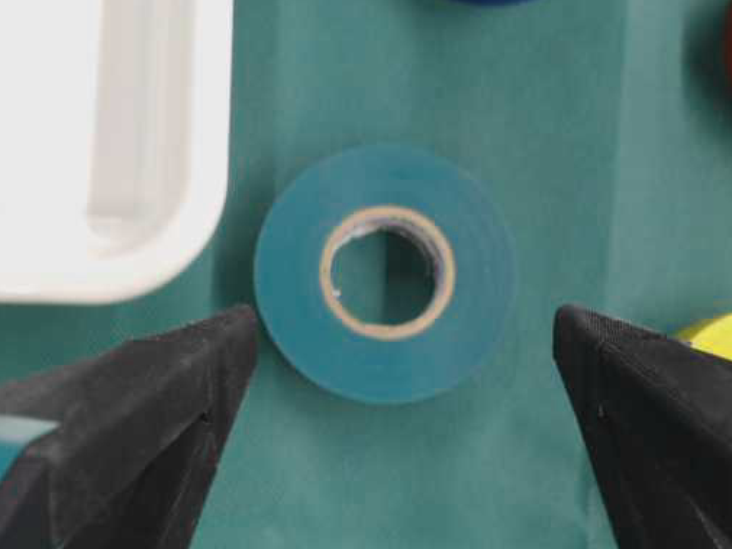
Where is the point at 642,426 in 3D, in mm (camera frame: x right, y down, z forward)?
(36, 20, 119)

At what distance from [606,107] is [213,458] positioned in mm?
188

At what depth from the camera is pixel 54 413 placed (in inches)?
4.15

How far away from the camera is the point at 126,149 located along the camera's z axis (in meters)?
0.266

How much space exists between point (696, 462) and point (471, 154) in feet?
0.616

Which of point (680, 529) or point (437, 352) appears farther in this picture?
point (437, 352)

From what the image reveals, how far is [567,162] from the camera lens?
28.2 cm

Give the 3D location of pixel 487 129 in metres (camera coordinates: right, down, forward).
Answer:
(0.037, -0.044, 0.281)

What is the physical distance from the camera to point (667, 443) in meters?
0.110

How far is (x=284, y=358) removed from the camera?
264 mm

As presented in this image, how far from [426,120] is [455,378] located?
0.080m

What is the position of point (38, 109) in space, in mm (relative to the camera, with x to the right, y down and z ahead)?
(-94, -47, 264)

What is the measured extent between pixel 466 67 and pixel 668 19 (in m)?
0.068

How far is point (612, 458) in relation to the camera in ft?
0.447

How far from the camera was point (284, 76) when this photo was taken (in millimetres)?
277

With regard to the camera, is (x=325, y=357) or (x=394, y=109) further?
(x=394, y=109)

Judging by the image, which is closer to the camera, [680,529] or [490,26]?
[680,529]

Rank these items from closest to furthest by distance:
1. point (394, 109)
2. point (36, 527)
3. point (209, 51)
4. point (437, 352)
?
point (36, 527)
point (209, 51)
point (437, 352)
point (394, 109)

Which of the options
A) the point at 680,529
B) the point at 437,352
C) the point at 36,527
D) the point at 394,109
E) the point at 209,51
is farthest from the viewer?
the point at 394,109

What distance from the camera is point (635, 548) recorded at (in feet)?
0.414

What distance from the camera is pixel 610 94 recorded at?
0.938 feet

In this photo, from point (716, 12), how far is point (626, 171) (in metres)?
0.062

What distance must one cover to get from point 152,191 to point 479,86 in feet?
0.338
